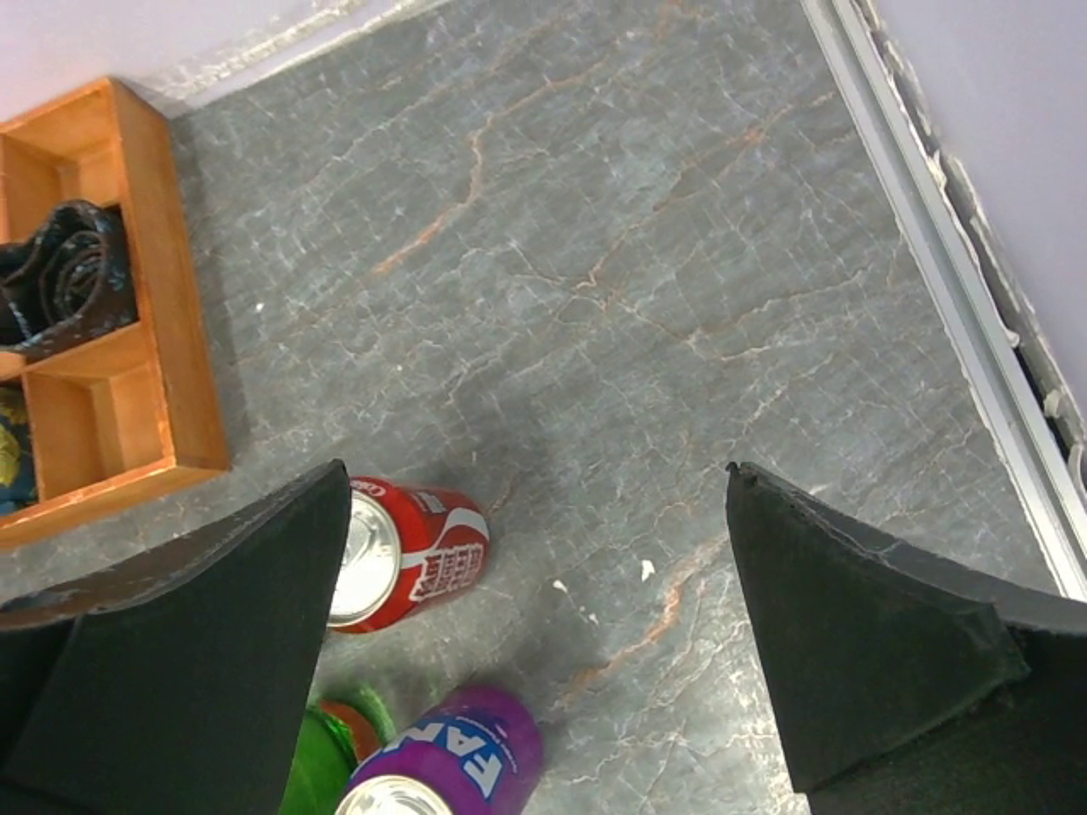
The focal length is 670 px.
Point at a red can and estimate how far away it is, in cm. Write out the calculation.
Position in the image: (416, 547)
Opposite edges: (403, 617), (423, 489)
Span in the image = sqrt((423 - 403)^2 + (617 - 489)^2) = 130 px
True span ≈ 5.5 cm
Depth = focal length * true span / span in the image = 670 * 5.5 / 130 = 28.3 cm
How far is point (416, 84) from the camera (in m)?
0.42
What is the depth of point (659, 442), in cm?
35.7
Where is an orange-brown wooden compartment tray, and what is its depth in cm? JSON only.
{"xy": [126, 425], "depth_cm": 42.3}
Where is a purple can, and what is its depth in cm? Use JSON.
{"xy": [469, 759], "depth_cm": 26.3}
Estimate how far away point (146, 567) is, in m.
0.09
